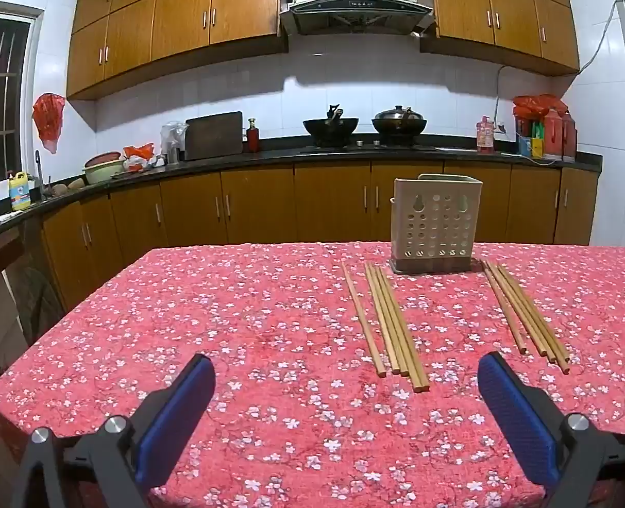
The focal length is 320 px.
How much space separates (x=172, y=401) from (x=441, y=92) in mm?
2284

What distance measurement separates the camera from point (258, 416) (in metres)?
0.227

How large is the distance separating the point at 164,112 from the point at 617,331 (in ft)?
8.335

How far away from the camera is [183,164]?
1826 millimetres

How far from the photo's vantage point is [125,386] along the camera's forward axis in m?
0.253

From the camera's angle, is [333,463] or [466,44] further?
[466,44]

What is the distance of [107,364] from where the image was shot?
0.284 m

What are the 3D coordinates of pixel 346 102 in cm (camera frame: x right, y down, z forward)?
(20.1, -100.0, 190.8)

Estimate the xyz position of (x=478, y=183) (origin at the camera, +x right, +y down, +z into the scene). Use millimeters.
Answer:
(239, -107, 408)

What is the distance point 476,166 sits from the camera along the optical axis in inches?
57.48

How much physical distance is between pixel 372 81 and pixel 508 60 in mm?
992

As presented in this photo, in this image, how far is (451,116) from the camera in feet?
6.168

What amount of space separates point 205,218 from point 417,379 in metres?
1.565

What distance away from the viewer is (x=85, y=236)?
140.0 centimetres

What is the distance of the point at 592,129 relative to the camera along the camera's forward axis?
1.355 m

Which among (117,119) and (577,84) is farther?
(117,119)

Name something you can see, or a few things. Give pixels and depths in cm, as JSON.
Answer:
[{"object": "dark counter", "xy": [272, 155], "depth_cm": 164.4}, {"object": "beige perforated utensil holder", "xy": [435, 222], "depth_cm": 43.5}, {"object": "red floral tablecloth", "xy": [247, 325], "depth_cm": 35.7}]

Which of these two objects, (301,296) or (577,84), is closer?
(301,296)
